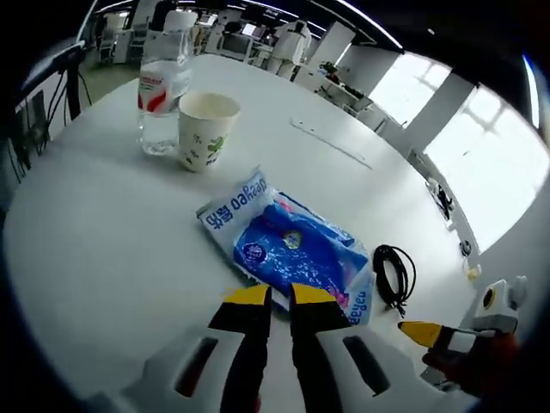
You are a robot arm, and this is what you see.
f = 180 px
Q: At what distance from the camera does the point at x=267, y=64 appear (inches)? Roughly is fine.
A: Roughly 80 inches.
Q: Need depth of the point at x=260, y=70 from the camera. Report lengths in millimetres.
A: Looks like 710 millimetres.
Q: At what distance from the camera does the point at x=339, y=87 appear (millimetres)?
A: It's 2670 millimetres away.
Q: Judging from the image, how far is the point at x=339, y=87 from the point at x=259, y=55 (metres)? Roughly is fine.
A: I get 1.52 metres.
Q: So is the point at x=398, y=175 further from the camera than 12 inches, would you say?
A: Yep
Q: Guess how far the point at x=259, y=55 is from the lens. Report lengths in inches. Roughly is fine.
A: The depth is 85 inches.
